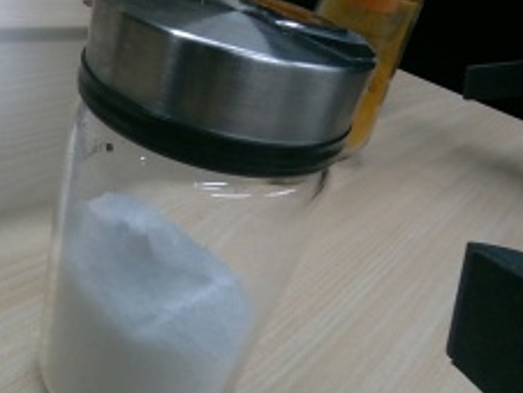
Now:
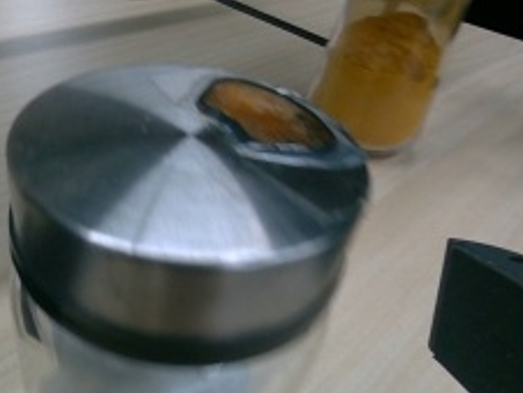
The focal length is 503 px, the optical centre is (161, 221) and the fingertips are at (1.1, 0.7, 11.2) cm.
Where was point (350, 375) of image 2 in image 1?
[316, 319]
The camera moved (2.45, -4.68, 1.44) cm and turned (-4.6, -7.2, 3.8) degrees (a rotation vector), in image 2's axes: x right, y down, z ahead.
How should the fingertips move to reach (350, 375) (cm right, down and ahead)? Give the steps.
Match in image 1: (316, 319)
Lens distortion: small
Corrected for the turn = (316, 319) rotated by (4.6, 7.2, -3.8) degrees = (391, 268)
Shift in y = 268 − 375 = -107 px
Pixels from centre = 268 − 221 = 47 px
Depth = (focal length × move down − pixels from centre × move ahead) ÷ shift = (503 × (-4.68) − 47 × 1.44) ÷ (-107) = (-2354.04 − 67.68) ÷ (-107) = -2421.72 ÷ (-107) = 22.6 cm
Right of the camera = (x − centre x) × depth ÷ focal length = (350 − 161) × 22.6 ÷ 503 = 8.5 cm
Down from the camera = (y − centre y) × depth ÷ focal length = (375 − 221) × 22.6 ÷ 503 = 6.9 cm
Offset = (right, down, depth) − fingertips = (8.5, 6.9, 22.6) − (1.1, 0.7, 11.2) = (7.4, 6.2, 11.4) cm
If I closed now, would that point be between the fingertips? no
